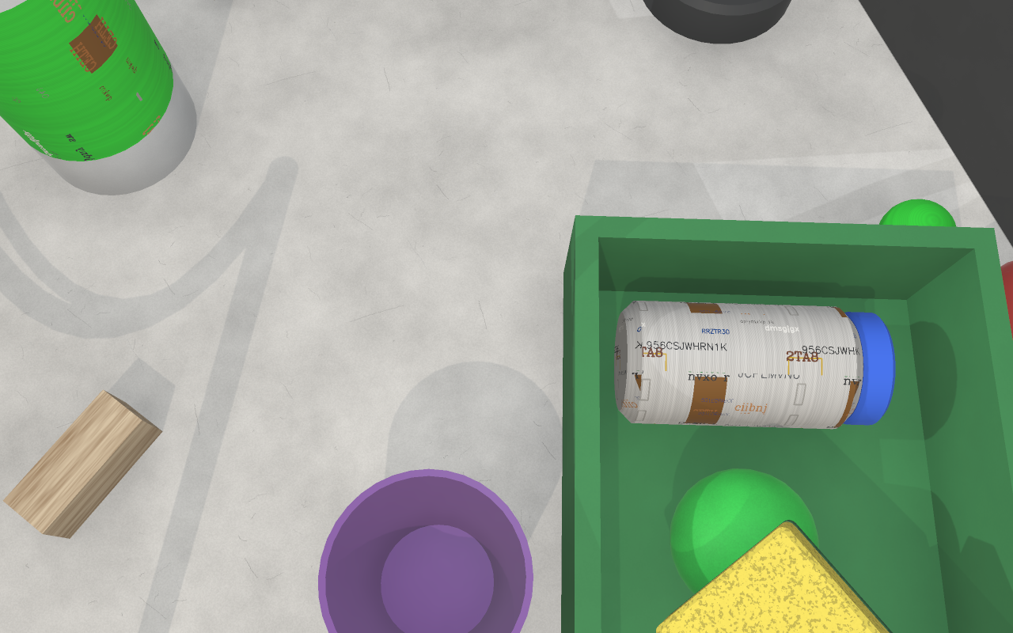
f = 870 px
From this vantage point, how far off is the block located at (x=82, y=466) in cm? Return JSON.
=> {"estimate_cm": 42.1}
Depth-wise, the cup located at (x=426, y=559) or pixel (x=332, y=157): which comes first? Return JSON.
=> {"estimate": "cup located at (x=426, y=559)"}
i need the depth for pixel (x=372, y=131)
(in cm) Return JSON.
=> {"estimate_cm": 51.4}
How far is the jar located at (x=752, y=365) from me, looking through this camera in cm? Return JSON.
=> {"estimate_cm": 40.6}
What distance separates pixel (x=409, y=459) from the camera in cm? Return JSON.
=> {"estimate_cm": 45.3}
Compute the depth of pixel (x=346, y=210) in camera coordinates. (in cm) Return JSON.
=> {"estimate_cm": 49.8}
